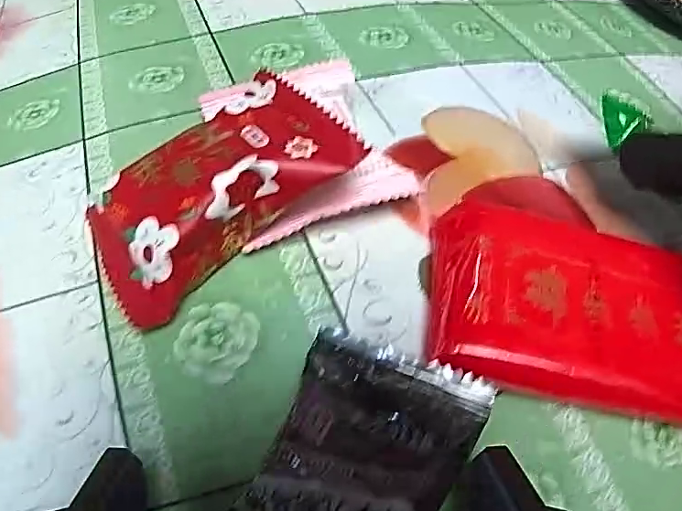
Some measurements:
**Question:** In a copy of this image mirrored left-to-right, is the red-flowered packet at (183, 209) to the left or right of the black snack packet at (371, 449)?
[A] right [B] left
**Answer:** [A] right

**Question:** If this photo were rotated 180 degrees, would the red-flowered packet at (183, 209) end up to the right or left of the black snack packet at (371, 449)?
[A] left [B] right
**Answer:** [B] right

**Question:** If this photo were flipped upside down, would the red packet at (539, 304) appear above the black snack packet at (371, 449)?
[A] no [B] yes
**Answer:** [A] no

